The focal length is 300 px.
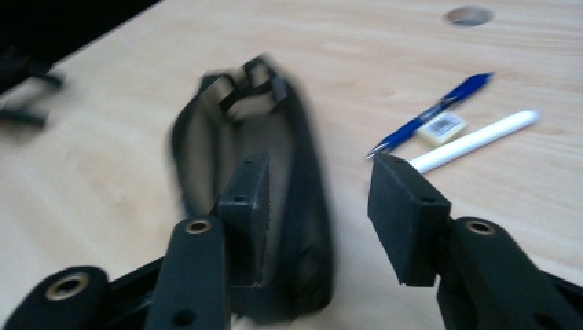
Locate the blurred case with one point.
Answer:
(275,124)

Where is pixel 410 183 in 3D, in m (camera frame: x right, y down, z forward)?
(0.032, 0.005, 0.081)

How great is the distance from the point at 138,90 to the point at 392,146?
327mm

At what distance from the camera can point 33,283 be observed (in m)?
0.227

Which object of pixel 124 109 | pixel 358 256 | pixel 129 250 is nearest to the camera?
pixel 358 256

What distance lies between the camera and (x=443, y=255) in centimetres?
7.2

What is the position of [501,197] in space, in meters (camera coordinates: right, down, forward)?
(0.144, 0.022, 0.203)

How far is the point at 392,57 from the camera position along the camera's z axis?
1.079 feet

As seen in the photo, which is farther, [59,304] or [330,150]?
[330,150]

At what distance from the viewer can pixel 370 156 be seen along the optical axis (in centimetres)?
24.4

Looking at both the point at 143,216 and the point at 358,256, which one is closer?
the point at 358,256

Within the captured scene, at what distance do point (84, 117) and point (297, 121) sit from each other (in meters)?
0.311

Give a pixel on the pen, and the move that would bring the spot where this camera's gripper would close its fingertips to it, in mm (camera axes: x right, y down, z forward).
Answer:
(433, 109), offset (112, -53, 140)

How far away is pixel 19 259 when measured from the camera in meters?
0.245

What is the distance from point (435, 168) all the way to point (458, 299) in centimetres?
18.0

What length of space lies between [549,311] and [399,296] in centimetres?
14.1

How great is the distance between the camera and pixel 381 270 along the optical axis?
0.614 ft

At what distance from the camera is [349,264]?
7.59 inches

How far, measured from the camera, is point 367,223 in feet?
0.686
